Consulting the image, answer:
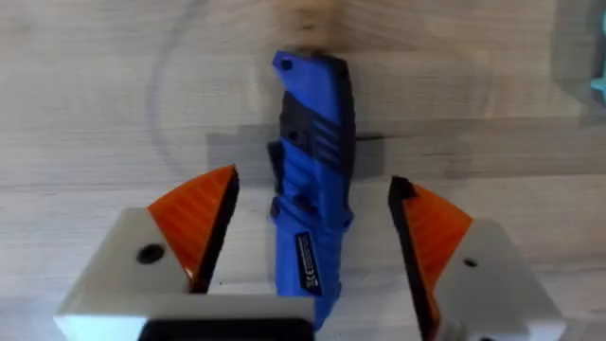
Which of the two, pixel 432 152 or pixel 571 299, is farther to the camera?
pixel 571 299

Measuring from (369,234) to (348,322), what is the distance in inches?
3.62

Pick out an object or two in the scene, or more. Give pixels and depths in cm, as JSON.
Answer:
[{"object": "screwdriver", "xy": [312, 200], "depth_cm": 21.6}]

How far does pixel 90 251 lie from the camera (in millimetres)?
267

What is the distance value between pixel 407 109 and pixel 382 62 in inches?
1.44

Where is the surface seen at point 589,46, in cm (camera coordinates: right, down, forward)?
(18.6, -7.8, 22.8)

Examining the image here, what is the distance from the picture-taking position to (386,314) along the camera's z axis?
0.304 metres

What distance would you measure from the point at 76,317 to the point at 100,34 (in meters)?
0.169

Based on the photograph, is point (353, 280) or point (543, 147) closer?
point (543, 147)

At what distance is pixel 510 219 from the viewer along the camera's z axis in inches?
10.76

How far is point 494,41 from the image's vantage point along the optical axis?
0.224m

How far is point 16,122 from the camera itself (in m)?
0.229

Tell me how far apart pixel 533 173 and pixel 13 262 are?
1.323 ft

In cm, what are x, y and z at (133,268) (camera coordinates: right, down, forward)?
(-7.0, 4.2, 14.0)

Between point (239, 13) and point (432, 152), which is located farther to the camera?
point (432, 152)

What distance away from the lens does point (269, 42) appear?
0.716 ft

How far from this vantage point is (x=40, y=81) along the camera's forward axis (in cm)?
22.0

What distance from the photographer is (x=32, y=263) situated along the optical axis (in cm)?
26.9
